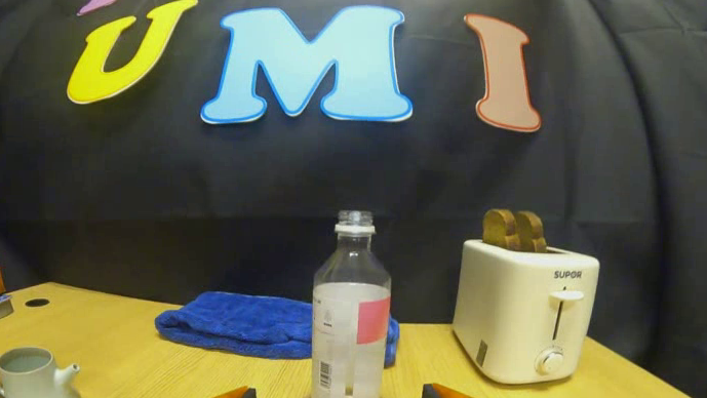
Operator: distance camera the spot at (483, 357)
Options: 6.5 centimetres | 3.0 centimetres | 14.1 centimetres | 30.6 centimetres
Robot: 30.6 centimetres
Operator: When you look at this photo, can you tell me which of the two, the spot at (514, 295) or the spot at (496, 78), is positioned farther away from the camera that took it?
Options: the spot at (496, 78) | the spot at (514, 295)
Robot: the spot at (496, 78)
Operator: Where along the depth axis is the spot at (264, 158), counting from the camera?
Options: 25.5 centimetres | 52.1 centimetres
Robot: 52.1 centimetres
